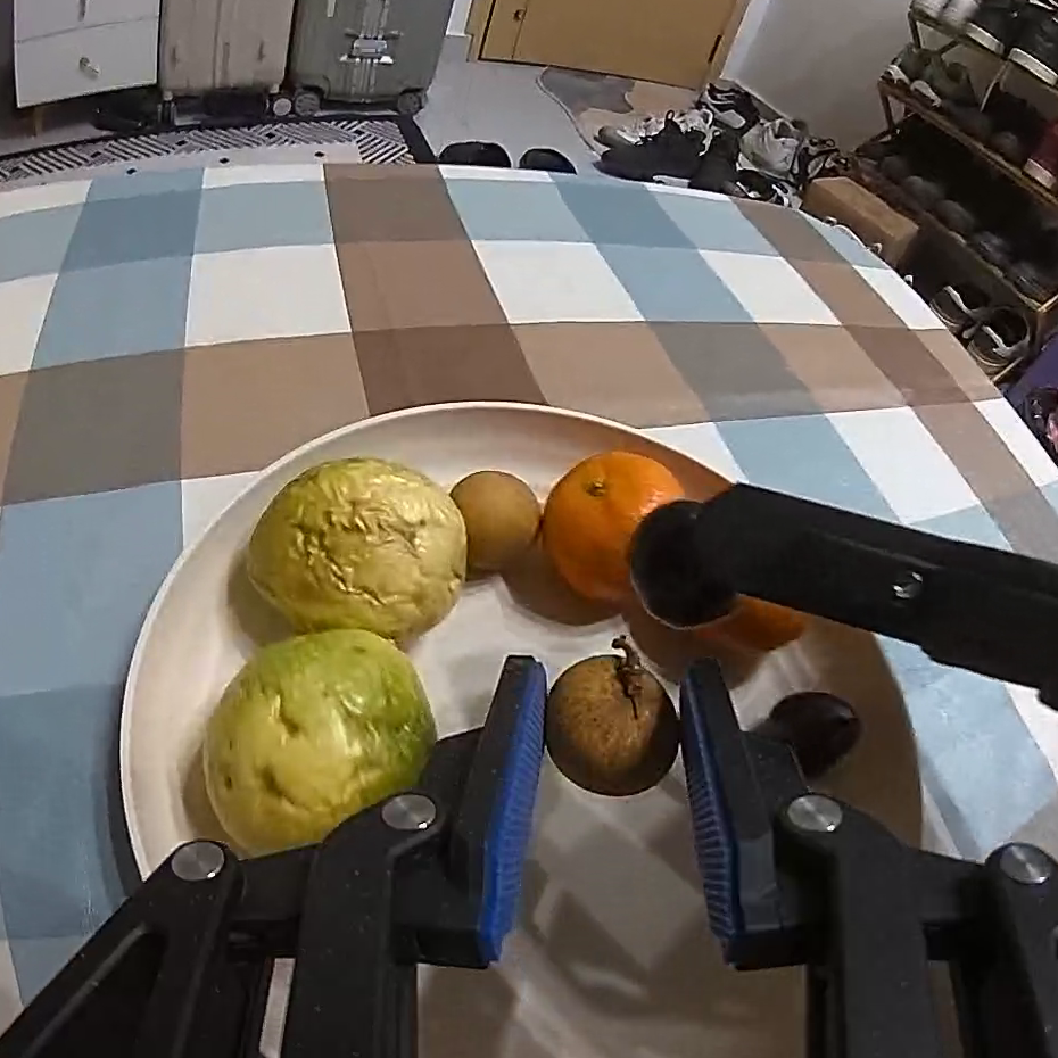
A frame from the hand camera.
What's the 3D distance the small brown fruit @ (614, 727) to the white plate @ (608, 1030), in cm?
8.5
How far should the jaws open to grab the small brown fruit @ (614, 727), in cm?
2.3
